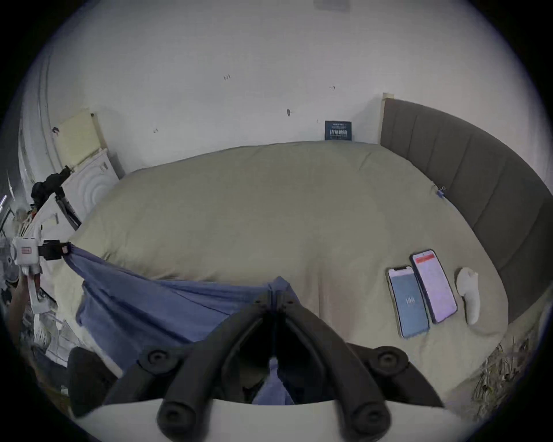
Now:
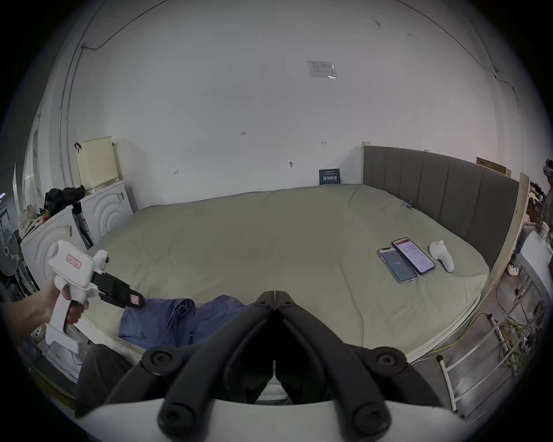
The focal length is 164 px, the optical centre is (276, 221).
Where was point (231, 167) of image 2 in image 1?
[215, 118]
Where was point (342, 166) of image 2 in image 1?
[355, 119]
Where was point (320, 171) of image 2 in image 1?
[327, 123]
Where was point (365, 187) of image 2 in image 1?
[383, 151]
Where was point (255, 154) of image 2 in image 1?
[244, 100]
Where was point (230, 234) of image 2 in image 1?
[190, 216]
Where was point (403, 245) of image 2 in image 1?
[425, 264]
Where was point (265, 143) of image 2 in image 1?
[256, 87]
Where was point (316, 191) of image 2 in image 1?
[320, 151]
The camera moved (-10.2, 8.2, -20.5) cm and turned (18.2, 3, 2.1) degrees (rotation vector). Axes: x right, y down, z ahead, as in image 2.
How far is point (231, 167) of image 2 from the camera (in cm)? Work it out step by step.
Match in image 1: (215, 118)
Lens distortion: too large to triangulate
Depth by eye ≈ 121.5 cm
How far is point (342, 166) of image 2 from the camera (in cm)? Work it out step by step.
Match in image 1: (355, 119)
Lens distortion: too large to triangulate
Depth by eye ≈ 122.7 cm
